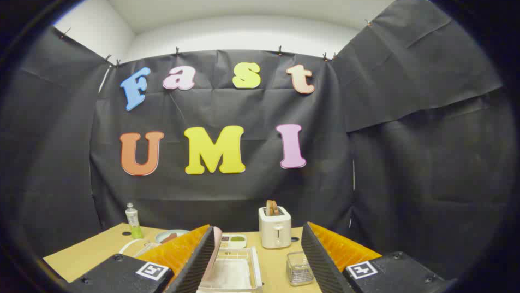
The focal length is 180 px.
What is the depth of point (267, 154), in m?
1.03
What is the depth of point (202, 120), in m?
0.98
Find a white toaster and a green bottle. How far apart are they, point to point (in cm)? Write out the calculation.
White toaster: pixel (275, 227), depth: about 63.5 cm
Green bottle: pixel (133, 221), depth: about 60.5 cm
Gap across the image: about 64.4 cm
Depth gap = 63.5 - 60.5 = 3.0 cm
Distance = sqrt(gap across the image^2 + depth gap^2) = sqrt(64.4^2 + 3.0^2) = 64.5 cm
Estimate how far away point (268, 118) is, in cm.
106.0
